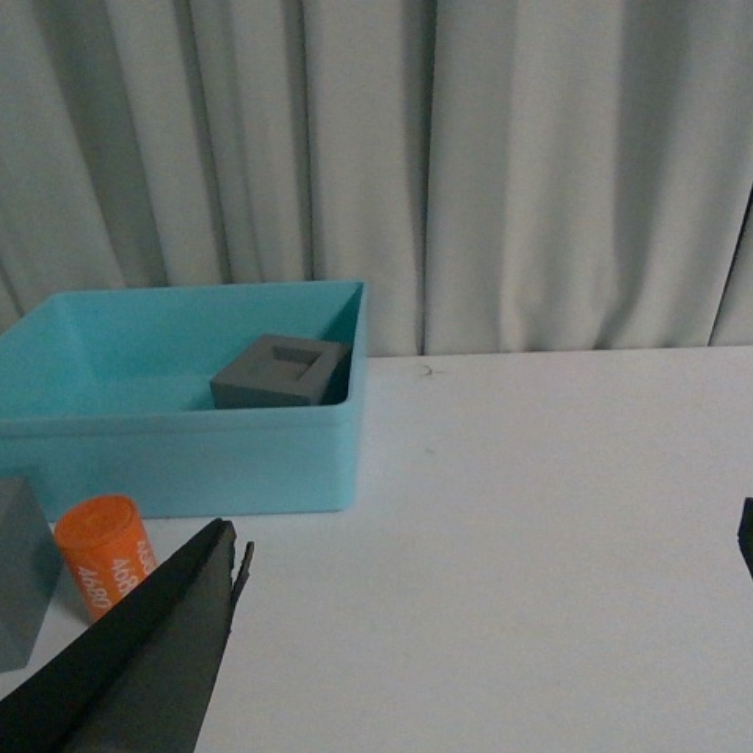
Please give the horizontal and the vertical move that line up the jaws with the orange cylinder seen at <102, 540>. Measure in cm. The offset is 18.4 cm to the left and 18.3 cm down.
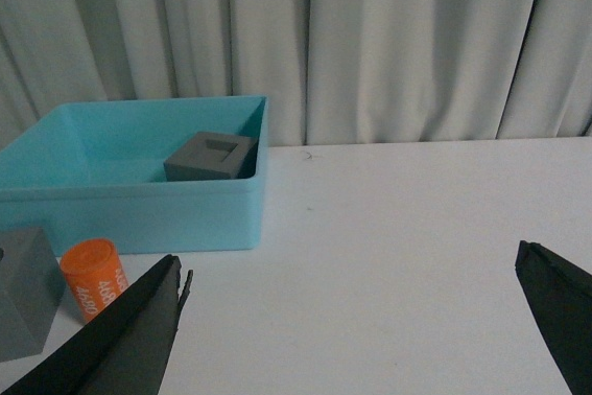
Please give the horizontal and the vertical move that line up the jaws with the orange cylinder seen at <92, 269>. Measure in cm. The offset is 18.4 cm to the left and 18.3 cm down.
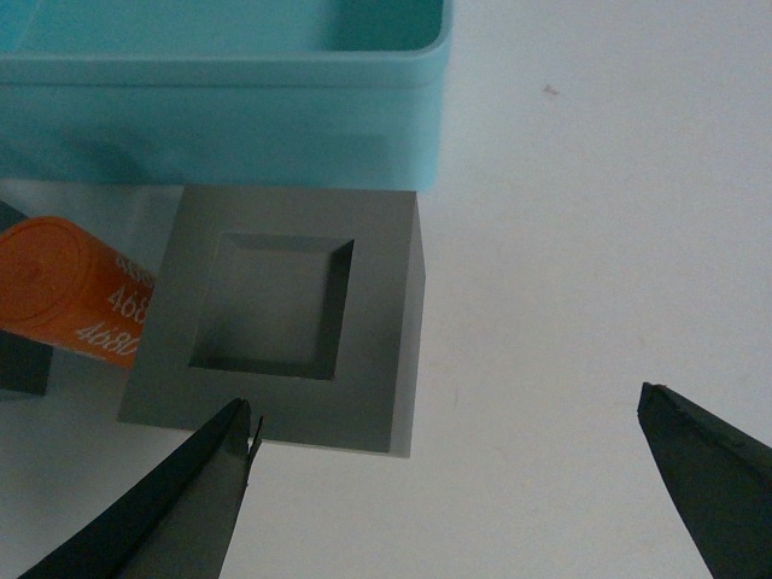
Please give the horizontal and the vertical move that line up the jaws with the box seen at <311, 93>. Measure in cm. The offset is 3.7 cm to the left and 4.4 cm up.
